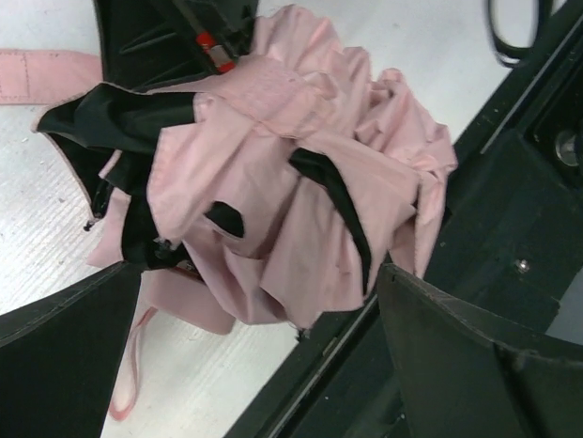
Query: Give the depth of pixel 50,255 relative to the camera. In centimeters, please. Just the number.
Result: 22.8
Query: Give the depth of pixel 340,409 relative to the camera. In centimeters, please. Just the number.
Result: 28.6
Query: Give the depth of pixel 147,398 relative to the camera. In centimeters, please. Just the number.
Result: 24.5
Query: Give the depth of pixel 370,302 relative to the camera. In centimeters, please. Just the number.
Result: 29.7
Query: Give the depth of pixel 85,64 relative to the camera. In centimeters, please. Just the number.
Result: 23.4
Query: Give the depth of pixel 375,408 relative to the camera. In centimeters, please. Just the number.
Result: 29.2
